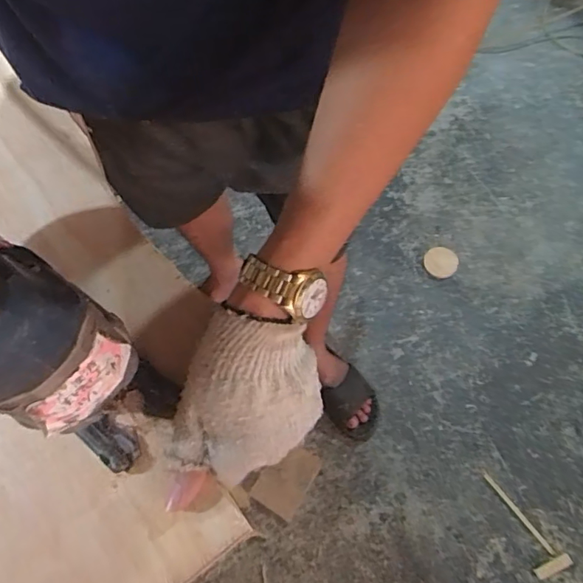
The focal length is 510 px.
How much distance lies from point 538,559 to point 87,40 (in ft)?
3.656

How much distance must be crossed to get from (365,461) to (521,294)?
1.771ft

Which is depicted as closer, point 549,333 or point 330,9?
point 330,9

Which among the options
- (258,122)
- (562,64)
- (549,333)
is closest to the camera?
(258,122)

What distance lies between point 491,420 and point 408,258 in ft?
1.385

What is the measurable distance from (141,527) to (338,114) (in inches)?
11.75

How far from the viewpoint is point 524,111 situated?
1.422 m

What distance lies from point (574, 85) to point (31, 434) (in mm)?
1611

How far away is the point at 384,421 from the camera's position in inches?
43.98

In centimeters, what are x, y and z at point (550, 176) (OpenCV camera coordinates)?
(69.0, -30.7, 135.1)

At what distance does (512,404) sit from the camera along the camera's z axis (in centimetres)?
109.9

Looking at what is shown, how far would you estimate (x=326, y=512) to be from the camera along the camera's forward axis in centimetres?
104.8

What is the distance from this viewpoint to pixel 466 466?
106.0cm

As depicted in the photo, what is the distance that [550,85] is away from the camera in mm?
1445

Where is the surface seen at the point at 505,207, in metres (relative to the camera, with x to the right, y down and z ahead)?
(0.544, -0.213, 1.293)

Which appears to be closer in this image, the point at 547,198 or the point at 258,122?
the point at 258,122

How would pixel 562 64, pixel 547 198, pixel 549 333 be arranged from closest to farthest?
pixel 549 333
pixel 547 198
pixel 562 64

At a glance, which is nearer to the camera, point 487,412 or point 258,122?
point 258,122

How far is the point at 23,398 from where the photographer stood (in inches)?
9.55

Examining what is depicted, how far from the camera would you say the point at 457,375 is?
3.721ft

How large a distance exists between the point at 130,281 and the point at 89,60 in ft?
0.595

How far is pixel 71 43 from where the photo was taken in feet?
1.304

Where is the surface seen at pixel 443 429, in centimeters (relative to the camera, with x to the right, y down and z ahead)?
(32.7, 29.8, 109.5)
